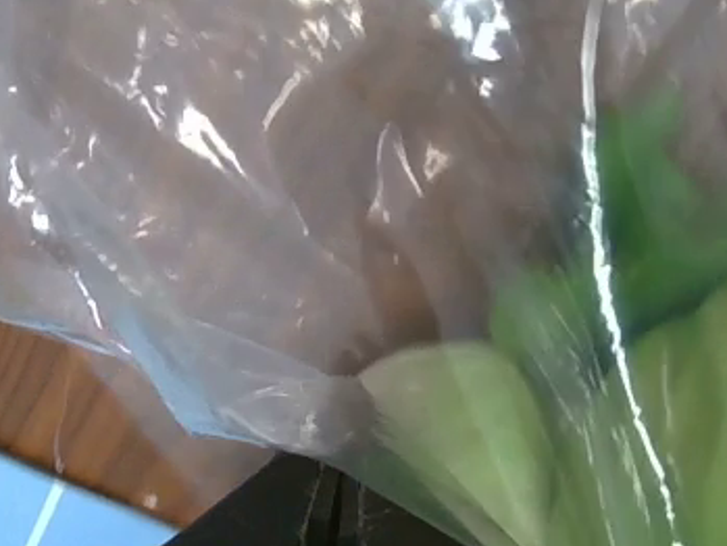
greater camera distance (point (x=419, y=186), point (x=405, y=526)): point (x=419, y=186)
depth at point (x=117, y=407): 21 cm
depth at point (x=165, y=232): 17 cm
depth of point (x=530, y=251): 15 cm
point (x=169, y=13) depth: 15 cm
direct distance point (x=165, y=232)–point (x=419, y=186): 6 cm
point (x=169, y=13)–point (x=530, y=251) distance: 8 cm
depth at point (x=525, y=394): 15 cm
